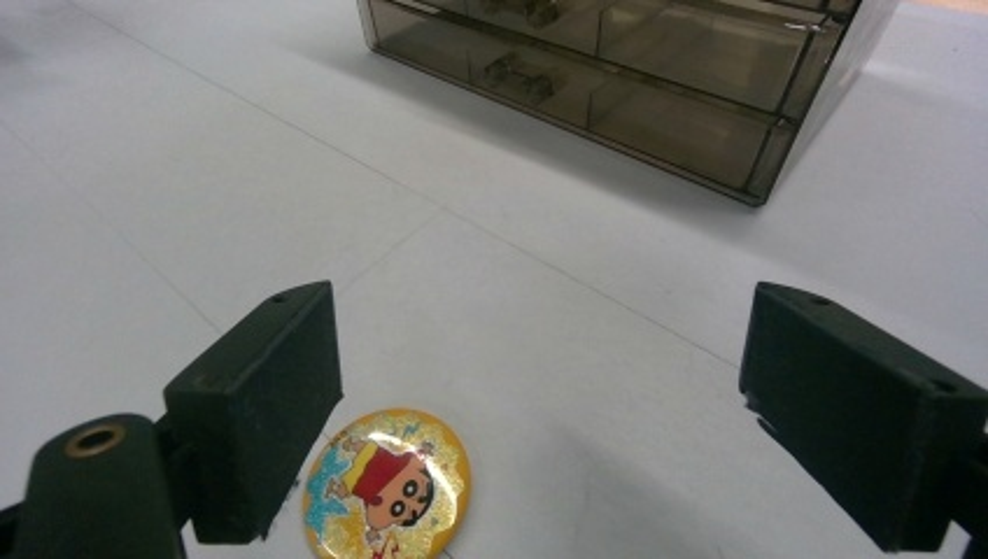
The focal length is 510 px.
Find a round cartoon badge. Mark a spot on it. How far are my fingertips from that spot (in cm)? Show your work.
Where the fingertips would meet: at (533, 308), depth ~ 11.2 cm
Round cartoon badge: at (385, 499), depth ~ 12.8 cm
Forward = object depth - fingertip depth = 12.8 - 11.2 = 1.6 cm
Right of the fingertips ~ -3.6 cm
Down from the fingertips ~ 4.9 cm
Straight-line distance = sqrt(forward**2 + right**2 + down**2) = sqrt(1.6**2 + (-3.6)**2 + 4.9**2) = 6.3 cm
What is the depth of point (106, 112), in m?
0.28
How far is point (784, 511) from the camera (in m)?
0.13
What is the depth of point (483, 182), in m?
0.22
